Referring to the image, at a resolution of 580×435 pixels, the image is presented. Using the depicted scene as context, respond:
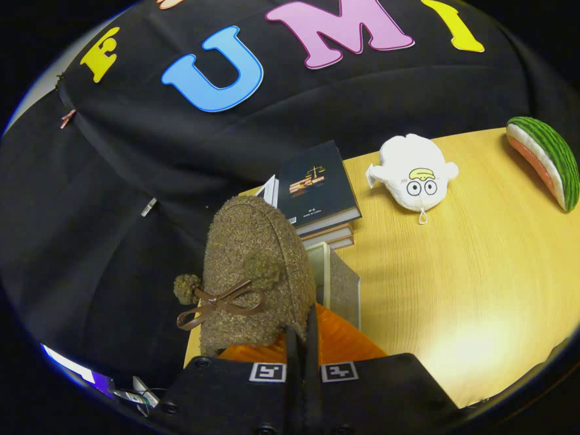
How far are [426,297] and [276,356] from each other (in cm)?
34.5

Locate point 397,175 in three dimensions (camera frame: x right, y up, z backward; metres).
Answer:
(0.216, 0.098, -0.390)

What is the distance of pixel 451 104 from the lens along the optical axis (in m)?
0.475

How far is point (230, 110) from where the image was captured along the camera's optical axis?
2.010 feet

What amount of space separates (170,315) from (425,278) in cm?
104.6

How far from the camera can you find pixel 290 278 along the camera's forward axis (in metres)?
0.123

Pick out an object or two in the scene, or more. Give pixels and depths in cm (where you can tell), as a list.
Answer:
- brown bow (219,302): 11.3 cm
- brown fuzzy shoe (253,273): 12.0 cm
- white plush toy (414,171): 36.4 cm
- watermelon-slice toy (544,159)
- pale-walled box (337,283): 27.4 cm
- table (490,271)

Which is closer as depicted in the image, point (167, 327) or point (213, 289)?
point (213, 289)

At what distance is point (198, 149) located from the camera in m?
0.742

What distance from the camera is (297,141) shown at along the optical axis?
702 millimetres

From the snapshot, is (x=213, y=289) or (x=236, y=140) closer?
(x=213, y=289)

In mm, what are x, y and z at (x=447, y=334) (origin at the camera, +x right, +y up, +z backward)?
(259, -226, -235)

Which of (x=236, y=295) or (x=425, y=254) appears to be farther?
(x=425, y=254)

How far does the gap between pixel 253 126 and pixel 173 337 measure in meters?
1.103

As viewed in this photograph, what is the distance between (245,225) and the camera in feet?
0.473

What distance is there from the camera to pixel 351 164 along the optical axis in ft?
2.083

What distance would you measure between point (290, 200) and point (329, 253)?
22.3cm

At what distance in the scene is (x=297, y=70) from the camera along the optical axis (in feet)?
1.601
